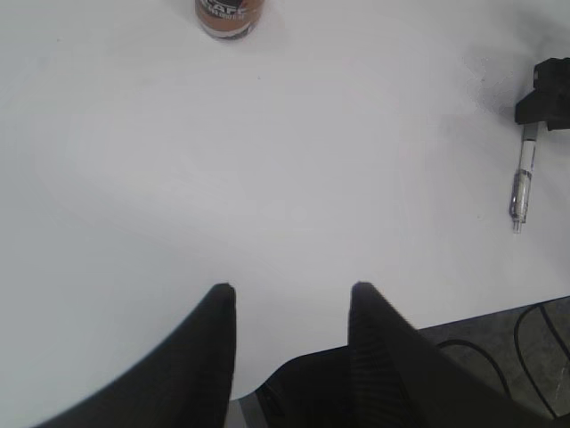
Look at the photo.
How far back from the lens is the spot at pixel (489, 141)? In cm, please. Format: JSON Answer: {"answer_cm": 44.5}
Let me know the depth of the spot at pixel (52, 86). In cm, please. Format: JSON Answer: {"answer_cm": 36.4}
If I'm looking through this camera, how far away is the spot at pixel (308, 318)? In cm, please. Format: JSON Answer: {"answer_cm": 40.3}
depth of the spot at pixel (380, 233)
In cm, please. Format: JSON Answer: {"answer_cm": 42.0}
